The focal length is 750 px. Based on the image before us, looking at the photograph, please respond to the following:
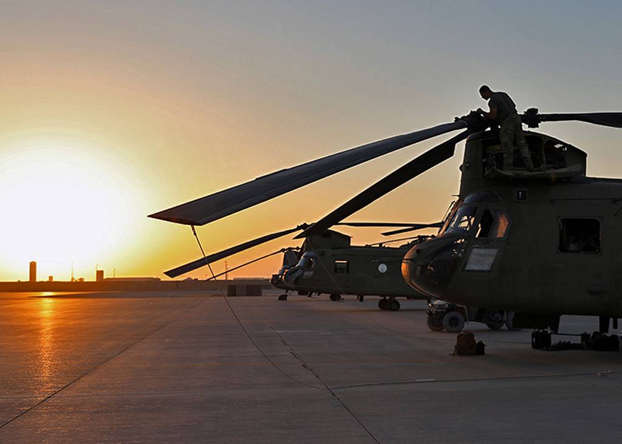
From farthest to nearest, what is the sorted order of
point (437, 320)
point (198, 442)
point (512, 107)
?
point (437, 320) > point (512, 107) > point (198, 442)

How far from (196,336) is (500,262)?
995 cm

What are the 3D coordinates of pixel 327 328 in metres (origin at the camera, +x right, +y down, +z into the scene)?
(0.50, 3.31, 23.16)

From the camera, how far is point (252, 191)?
849cm

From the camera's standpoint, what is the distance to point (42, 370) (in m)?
13.1

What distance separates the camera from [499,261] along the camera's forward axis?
13383 millimetres

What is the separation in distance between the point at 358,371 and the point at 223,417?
426 centimetres

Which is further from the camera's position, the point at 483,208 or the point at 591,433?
the point at 483,208

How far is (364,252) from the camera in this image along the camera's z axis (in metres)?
34.8

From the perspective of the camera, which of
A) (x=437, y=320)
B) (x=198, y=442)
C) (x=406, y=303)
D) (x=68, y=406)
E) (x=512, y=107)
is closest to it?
(x=198, y=442)

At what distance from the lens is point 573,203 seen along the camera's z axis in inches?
532

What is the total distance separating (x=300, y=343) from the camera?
59.0 feet

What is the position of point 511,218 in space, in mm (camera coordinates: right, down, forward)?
(3634, -71, 13508)

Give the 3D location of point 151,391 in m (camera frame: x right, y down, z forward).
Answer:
(-2.23, 2.37, 10.42)

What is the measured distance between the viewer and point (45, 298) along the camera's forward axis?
230 ft

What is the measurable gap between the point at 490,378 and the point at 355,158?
4.09 metres

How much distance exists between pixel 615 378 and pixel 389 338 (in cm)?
834

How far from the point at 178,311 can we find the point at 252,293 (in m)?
40.1

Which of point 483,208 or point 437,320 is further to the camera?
point 437,320

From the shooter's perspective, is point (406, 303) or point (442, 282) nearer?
point (442, 282)

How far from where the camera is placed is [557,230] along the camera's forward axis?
529 inches

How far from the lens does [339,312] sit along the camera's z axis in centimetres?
3394

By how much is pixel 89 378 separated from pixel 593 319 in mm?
22696
